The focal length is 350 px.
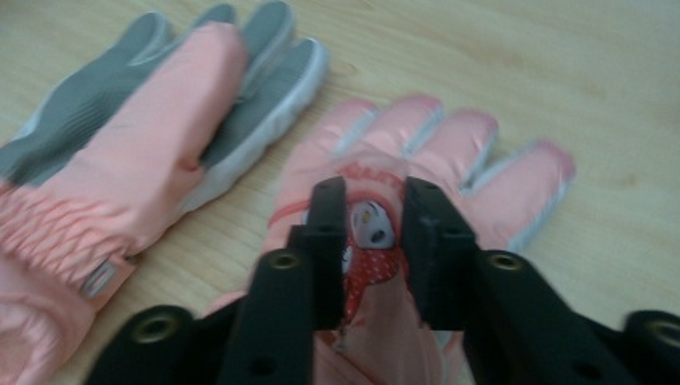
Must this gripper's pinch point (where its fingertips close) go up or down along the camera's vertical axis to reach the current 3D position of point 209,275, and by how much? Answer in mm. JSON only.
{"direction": "down", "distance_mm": 28}

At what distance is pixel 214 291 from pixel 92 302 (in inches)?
1.70

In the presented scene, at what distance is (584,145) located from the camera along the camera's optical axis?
19.8 centimetres

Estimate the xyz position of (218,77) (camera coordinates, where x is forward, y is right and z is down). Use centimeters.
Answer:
(14.3, -4.9, -4.8)

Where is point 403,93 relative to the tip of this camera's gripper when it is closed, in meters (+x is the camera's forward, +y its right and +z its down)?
(0.097, 0.030, -0.068)

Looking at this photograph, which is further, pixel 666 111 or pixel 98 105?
pixel 666 111

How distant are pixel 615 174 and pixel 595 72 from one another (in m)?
0.081

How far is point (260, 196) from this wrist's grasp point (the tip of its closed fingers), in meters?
0.076

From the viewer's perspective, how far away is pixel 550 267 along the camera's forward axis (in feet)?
0.536

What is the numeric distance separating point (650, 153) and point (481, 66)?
10.8 cm

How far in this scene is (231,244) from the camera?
0.524 feet

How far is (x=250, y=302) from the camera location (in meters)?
0.060

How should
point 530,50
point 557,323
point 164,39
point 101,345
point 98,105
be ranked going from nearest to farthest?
1. point 557,323
2. point 101,345
3. point 98,105
4. point 164,39
5. point 530,50

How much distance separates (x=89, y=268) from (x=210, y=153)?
63 mm

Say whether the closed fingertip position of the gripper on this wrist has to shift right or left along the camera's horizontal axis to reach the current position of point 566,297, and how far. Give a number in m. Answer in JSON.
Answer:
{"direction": "right", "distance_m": 0.095}

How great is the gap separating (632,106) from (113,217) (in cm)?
28.6

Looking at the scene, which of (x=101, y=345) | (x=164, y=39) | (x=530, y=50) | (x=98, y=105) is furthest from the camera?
(x=530, y=50)

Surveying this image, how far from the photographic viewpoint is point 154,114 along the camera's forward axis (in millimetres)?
134

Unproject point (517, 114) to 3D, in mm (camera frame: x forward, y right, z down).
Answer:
(207, 107, -47)

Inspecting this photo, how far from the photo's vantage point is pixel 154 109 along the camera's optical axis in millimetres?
134

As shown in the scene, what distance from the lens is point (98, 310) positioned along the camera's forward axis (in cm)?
14.2

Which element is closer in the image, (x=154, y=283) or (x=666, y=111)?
(x=154, y=283)

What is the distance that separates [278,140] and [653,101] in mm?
234

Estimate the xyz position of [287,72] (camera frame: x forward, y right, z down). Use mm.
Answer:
(175, -26, -61)

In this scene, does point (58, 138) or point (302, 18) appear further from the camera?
point (302, 18)

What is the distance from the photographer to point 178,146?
0.133 m

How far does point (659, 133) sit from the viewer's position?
0.205 m
